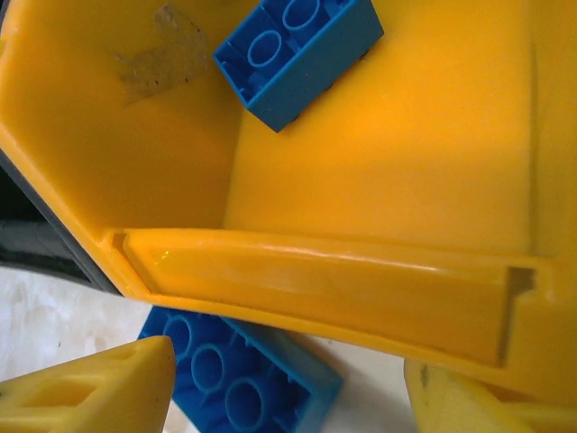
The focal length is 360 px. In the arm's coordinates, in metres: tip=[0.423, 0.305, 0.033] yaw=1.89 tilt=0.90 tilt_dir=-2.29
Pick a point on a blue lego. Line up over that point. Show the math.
Blue lego: at (257, 58)
Spot straight below the gripper: (314, 351)
Gap right in the picture ≈ -0.007 m
Gap up in the picture ≈ 0.092 m
Picture right, in the arm's axes = (cos(yaw), sin(yaw)) = (cos(1.89), sin(1.89)) = (-0.314, 0.949)
Picture up, in the arm's axes = (-sin(yaw), cos(yaw)) = (-0.949, -0.314)
Move = gap right * picture right + gap up * picture up = -0.007 * (-0.314, 0.949) + 0.092 * (-0.949, -0.314) = (-0.085, -0.036) m
Target = tip + move = (0.423, 0.305) + (-0.085, -0.036) = (0.338, 0.269) m
Distance to move = sqrt((-0.085)^2 + (-0.036)^2) = 0.092 m
Lined up to begin with (within 0.02 m)? 0.092 >= 0.02, so no
